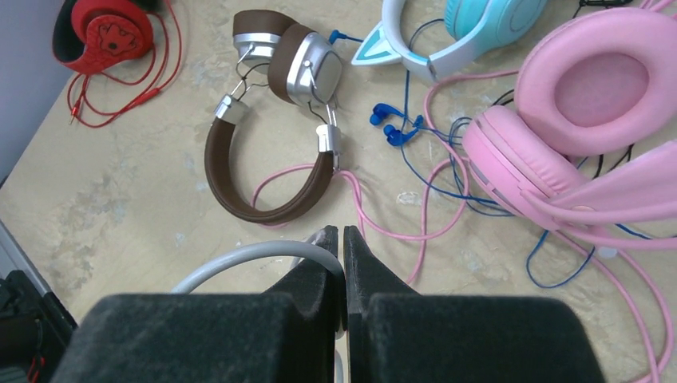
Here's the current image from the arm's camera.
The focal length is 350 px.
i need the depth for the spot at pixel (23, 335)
42.4 cm
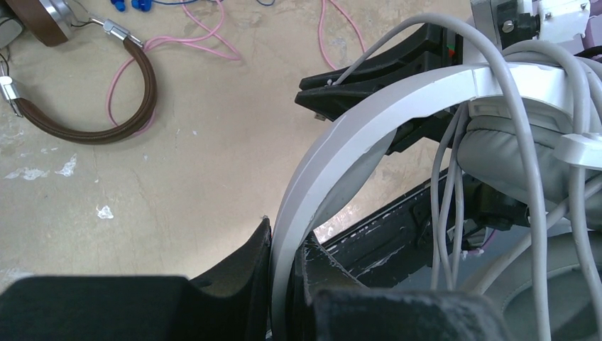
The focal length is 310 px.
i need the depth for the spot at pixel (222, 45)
44.8 cm
